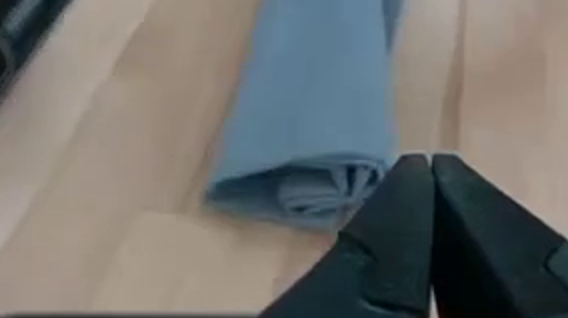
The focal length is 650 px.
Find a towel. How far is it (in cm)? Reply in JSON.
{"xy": [313, 51], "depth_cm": 30.8}
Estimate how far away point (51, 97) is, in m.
0.315
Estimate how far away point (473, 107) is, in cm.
34.1
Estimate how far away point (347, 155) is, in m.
0.270
